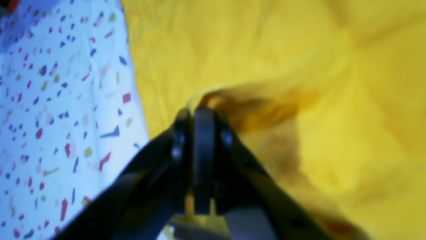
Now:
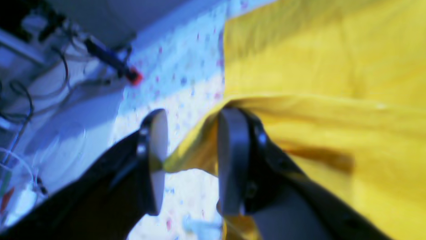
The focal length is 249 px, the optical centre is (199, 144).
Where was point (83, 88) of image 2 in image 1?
out of view
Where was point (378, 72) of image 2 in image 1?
out of view
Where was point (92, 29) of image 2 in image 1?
out of view
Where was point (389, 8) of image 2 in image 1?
out of view
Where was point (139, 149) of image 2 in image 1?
on the gripper
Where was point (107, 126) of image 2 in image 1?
out of view
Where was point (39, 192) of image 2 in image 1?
out of view
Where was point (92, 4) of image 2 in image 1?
out of view
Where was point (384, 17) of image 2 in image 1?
out of view
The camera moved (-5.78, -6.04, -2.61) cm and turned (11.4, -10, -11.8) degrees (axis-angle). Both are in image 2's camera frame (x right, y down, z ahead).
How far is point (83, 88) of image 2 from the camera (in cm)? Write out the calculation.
In image 1: out of view, so can't triangulate
Estimated depth ≈ 73.0 cm
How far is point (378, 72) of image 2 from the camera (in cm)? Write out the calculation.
In image 1: out of view, so can't triangulate
Estimated depth ≈ 22.5 cm
